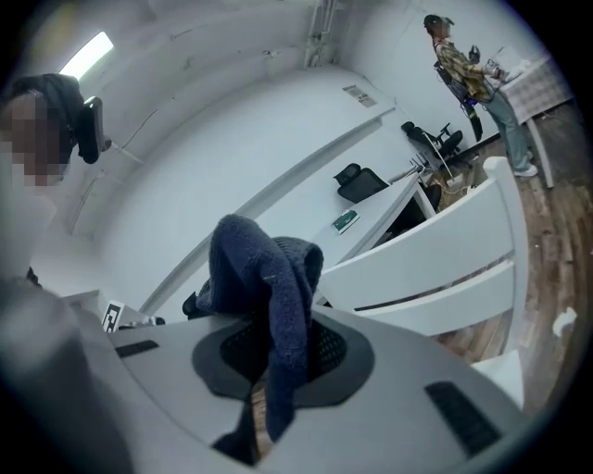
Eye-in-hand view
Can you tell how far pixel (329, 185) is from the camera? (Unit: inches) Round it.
Approximately 61 inches.

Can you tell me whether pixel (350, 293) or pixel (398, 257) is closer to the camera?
Pixel (398, 257).

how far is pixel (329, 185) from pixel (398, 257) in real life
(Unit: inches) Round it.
Approximately 61 inches.

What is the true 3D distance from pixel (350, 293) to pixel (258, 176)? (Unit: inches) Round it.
Approximately 55 inches.

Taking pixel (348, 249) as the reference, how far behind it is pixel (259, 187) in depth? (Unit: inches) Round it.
Approximately 33 inches.

